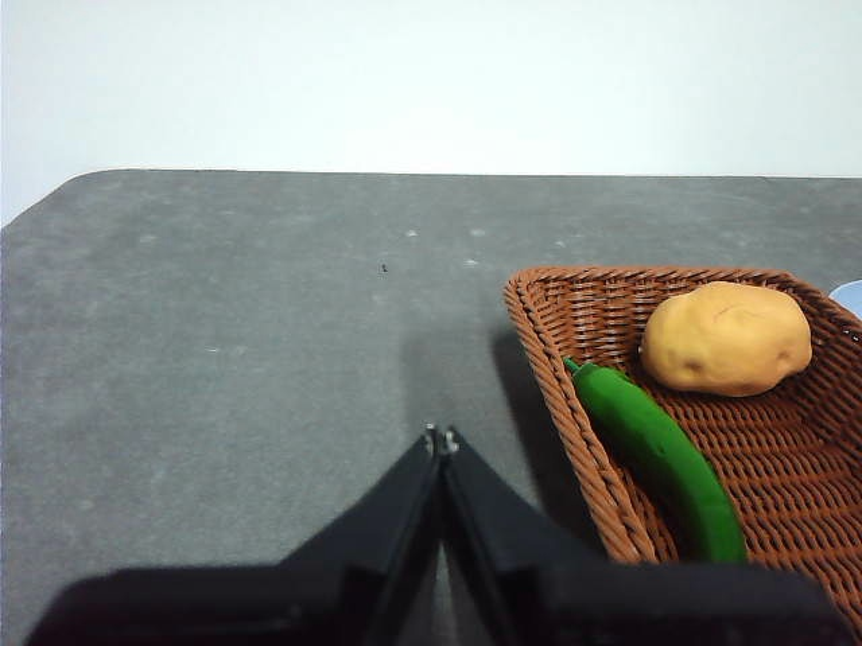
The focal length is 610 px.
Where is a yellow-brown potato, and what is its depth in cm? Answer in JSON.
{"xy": [732, 339], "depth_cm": 32.3}
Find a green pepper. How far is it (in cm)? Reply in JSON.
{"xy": [639, 431], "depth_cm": 28.7}
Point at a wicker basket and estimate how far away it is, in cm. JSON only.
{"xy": [783, 447], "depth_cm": 32.1}
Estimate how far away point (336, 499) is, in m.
0.292
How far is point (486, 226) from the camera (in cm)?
61.6
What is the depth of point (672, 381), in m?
0.342
